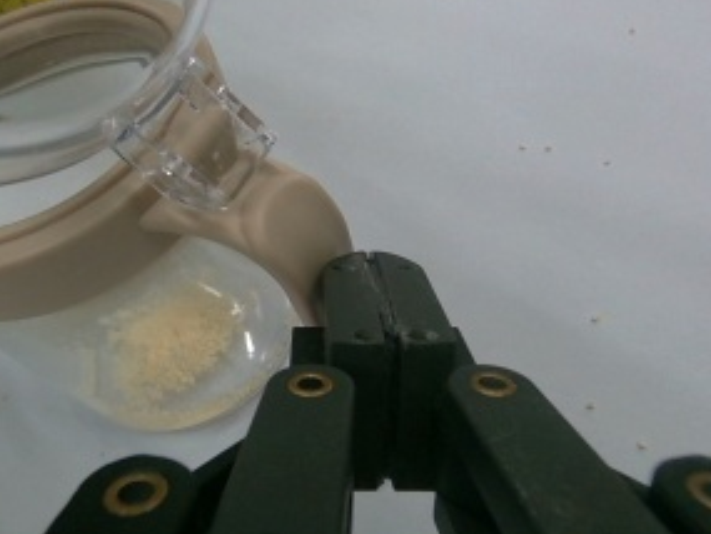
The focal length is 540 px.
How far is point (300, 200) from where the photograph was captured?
8.7 cm

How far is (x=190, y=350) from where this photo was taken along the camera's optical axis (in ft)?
0.574

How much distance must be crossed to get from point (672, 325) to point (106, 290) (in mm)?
152

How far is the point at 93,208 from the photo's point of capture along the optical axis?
8.8 cm

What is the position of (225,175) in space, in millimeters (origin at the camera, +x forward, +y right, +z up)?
(86, -21, 15)

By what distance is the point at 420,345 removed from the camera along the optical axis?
7.5 cm

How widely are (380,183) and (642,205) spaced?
89 mm

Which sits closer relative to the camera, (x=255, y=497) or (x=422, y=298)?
(x=255, y=497)

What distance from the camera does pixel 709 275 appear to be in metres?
0.169

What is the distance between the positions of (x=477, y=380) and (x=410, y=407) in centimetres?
1.0

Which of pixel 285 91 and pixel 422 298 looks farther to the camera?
pixel 285 91

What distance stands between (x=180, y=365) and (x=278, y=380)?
0.113 meters

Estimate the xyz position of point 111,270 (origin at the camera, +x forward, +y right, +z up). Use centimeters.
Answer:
(9.4, -4.3, -0.1)

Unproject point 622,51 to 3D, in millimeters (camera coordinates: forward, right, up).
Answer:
(227, 108, 88)

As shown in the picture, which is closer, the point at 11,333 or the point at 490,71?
the point at 11,333

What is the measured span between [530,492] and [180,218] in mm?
66

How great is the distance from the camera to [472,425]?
0.064 m

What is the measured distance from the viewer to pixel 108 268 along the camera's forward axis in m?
0.093

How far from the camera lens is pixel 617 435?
0.482 feet

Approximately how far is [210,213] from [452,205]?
122 millimetres

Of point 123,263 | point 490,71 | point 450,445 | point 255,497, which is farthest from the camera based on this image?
point 490,71

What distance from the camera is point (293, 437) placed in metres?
0.060

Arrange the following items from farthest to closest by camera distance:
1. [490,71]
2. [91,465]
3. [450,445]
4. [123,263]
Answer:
[490,71], [91,465], [123,263], [450,445]
